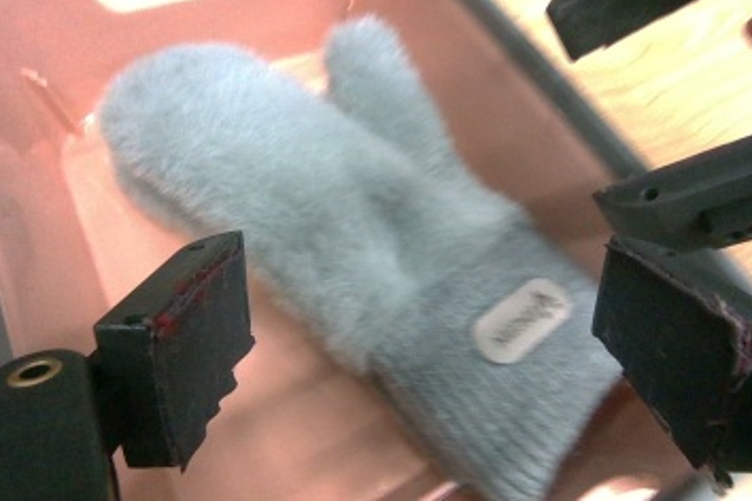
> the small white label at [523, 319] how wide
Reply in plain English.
In reality, the small white label at [523, 319] is 1.6 centimeters wide.
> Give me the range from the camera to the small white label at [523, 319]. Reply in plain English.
The small white label at [523, 319] has a depth from the camera of 14.2 centimeters.
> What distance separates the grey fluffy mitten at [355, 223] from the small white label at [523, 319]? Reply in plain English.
The distance separating the grey fluffy mitten at [355, 223] and the small white label at [523, 319] is roughly 6.0 centimeters.
